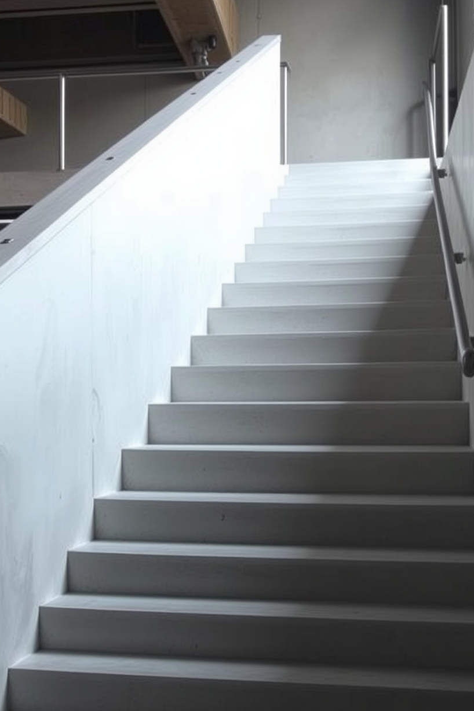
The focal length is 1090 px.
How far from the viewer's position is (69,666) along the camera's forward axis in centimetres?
323

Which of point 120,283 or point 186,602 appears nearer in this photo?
point 186,602

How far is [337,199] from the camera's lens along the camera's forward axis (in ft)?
22.2

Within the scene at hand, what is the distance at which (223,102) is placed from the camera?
5755 mm

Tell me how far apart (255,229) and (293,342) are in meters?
1.60

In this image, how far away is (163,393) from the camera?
462cm

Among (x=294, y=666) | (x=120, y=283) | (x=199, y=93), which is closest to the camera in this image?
(x=294, y=666)

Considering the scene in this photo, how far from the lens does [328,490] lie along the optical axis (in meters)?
3.96

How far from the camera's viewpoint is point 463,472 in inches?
154

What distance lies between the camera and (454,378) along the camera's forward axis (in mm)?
4464

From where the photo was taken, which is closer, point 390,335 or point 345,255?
point 390,335

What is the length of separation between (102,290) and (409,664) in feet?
5.47

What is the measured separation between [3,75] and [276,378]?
18.2 feet

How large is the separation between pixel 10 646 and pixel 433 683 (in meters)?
1.22

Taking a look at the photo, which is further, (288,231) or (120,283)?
(288,231)

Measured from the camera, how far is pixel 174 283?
4.81 metres

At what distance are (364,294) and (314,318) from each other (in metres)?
0.36

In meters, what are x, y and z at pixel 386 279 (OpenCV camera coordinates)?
(0.74, -0.38, 5.41)

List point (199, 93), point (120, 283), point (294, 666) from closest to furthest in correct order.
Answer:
1. point (294, 666)
2. point (120, 283)
3. point (199, 93)

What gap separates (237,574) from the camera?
3.55 meters

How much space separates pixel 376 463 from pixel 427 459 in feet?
0.61

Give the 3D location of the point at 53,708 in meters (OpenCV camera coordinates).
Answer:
(-0.53, 1.02, 3.19)

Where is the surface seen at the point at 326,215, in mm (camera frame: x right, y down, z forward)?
(533, -831, 6486)
